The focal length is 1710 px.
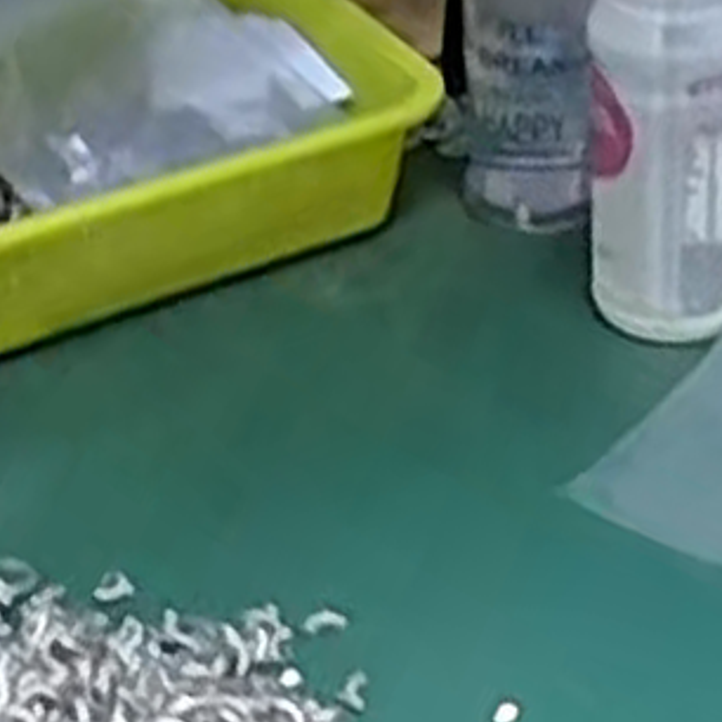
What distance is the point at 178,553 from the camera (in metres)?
0.603

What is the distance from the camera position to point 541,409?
657mm

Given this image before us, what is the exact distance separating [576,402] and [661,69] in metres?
0.134

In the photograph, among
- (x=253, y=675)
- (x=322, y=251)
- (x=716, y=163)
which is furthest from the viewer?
(x=322, y=251)

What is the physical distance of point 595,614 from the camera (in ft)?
1.854

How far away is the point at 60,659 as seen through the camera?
532mm

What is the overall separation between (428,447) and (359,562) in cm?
6.4

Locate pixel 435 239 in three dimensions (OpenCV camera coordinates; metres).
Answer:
(0.033, -0.054, 0.757)

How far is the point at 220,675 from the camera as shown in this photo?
54.6cm

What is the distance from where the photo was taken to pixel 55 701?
51.6cm

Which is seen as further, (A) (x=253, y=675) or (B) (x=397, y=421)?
(B) (x=397, y=421)

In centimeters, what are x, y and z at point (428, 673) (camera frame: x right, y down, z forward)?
(2.2, 9.9, 55.1)

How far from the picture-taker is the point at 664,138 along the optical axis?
2.071ft

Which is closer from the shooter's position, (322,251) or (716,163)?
(716,163)

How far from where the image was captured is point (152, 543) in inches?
23.99

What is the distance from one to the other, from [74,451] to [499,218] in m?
0.233

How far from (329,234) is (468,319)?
3.33 inches

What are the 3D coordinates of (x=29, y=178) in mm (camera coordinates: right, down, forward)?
(-138, -77, 730)

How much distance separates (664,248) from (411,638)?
19.4cm

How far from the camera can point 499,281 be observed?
0.734 metres

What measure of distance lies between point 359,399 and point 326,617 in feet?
0.381

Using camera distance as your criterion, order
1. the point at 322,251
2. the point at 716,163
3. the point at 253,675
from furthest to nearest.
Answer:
the point at 322,251
the point at 716,163
the point at 253,675
